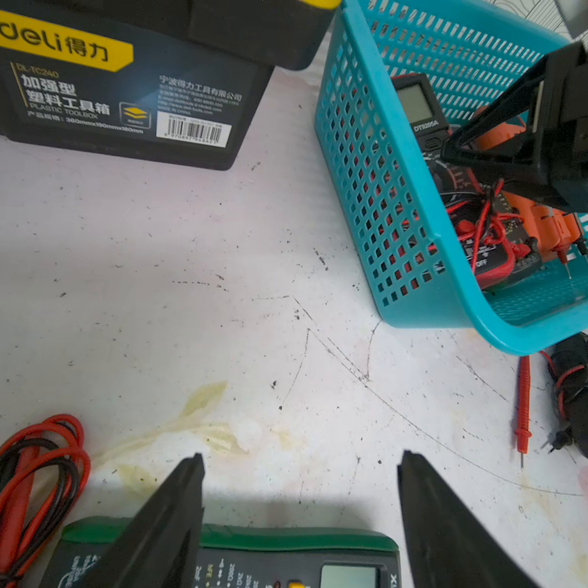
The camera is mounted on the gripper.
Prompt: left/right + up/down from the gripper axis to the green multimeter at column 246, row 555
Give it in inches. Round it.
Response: left 1, then down 3

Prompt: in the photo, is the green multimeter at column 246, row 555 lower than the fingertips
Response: yes

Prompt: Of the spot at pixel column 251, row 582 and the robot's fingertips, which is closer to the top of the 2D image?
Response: the robot's fingertips

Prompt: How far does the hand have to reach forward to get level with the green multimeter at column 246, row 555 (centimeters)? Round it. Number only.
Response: 2

